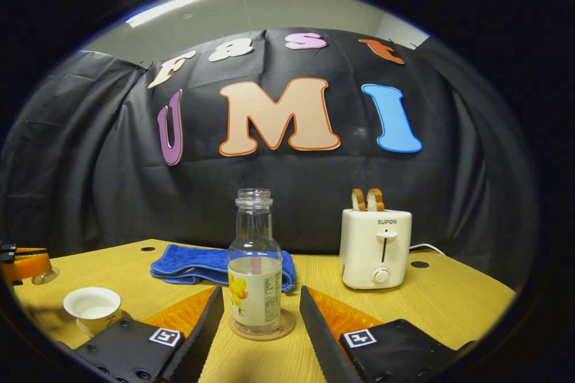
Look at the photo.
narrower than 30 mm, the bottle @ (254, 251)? No
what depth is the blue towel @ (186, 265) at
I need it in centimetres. 33.4 cm
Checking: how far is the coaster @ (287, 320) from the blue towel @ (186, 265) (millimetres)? 232 mm
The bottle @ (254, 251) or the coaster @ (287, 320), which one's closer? The bottle
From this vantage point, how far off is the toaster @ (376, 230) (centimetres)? 26.3 cm
